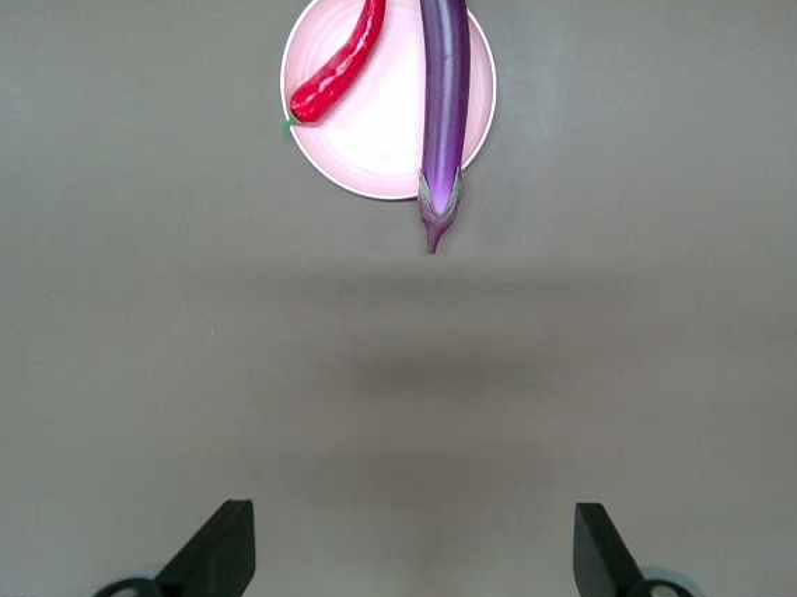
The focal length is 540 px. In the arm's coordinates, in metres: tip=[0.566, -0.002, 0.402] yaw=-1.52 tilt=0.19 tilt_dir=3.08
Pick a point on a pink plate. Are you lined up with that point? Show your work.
Pink plate: pixel (364, 146)
Going straight down, the gripper lands at: (448, 261)
Gap right in the picture ≈ -0.078 m
Gap up in the picture ≈ 0.114 m
Picture right, in the arm's axes = (cos(yaw), sin(yaw)) = (cos(-1.52), sin(-1.52)) = (0.051, -0.999)
Picture up, in the arm's axes = (-sin(yaw), cos(yaw)) = (0.999, 0.051)
Move = gap right × picture right + gap up × picture up = -0.078 × (0.051, -0.999) + 0.114 × (0.999, 0.051) = (0.110, 0.084) m
New position = tip + move = (0.566, -0.002) + (0.110, 0.084) = (0.676, 0.082) m
Length of the move = √(0.110² + 0.084²) = 0.138 m
Lined up (within 0.02 m)? 0.138 ≥ 0.02, so no
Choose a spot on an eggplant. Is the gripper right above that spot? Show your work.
Eggplant: pixel (444, 14)
Going straight down, the gripper lands at: (448, 261)
Gap right in the picture ≈ 0.002 m
Gap up in the picture ≈ 0.217 m
Picture right, in the arm's axes = (cos(yaw), sin(yaw)) = (cos(-1.52), sin(-1.52)) = (0.051, -0.999)
Picture up, in the arm's axes = (-sin(yaw), cos(yaw)) = (0.999, 0.051)
Move = gap right × picture right + gap up × picture up = 0.002 × (0.051, -0.999) + 0.217 × (0.999, 0.051) = (0.217, 0.009) m
New position = tip + move = (0.566, -0.002) + (0.217, 0.009) = (0.783, 0.007) m
Length of the move = √(0.217² + 0.009²) = 0.217 m
Lined up (within 0.02 m)? 0.217 ≥ 0.02, so no
